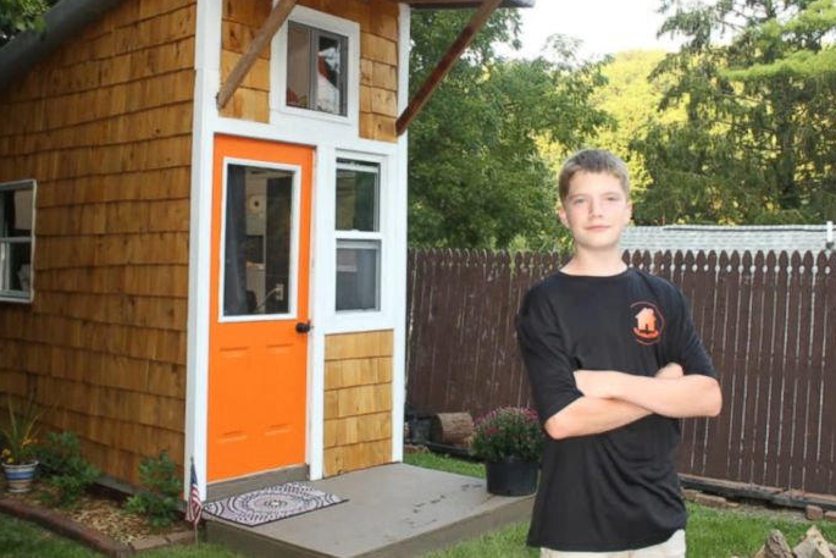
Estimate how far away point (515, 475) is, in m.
5.824
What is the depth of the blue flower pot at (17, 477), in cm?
618.0
